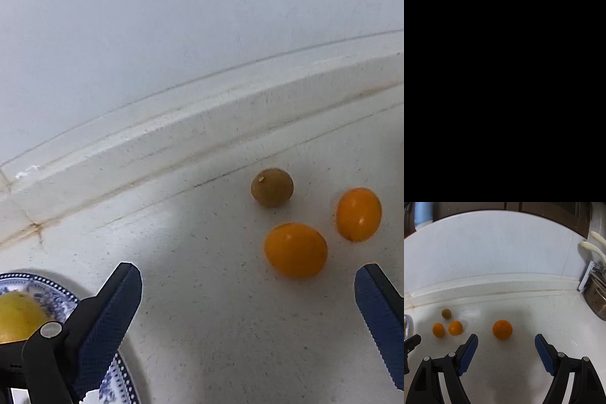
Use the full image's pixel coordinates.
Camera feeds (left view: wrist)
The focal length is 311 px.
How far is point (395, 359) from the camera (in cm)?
7.1
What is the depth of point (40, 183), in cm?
19.7
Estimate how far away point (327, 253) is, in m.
0.171
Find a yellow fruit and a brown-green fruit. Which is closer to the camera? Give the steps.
Yellow fruit: at (12, 317), depth ≈ 12.3 cm
Brown-green fruit: at (272, 187), depth ≈ 20.2 cm
Depths: 12.3 < 20.2
Closer to the camera: yellow fruit
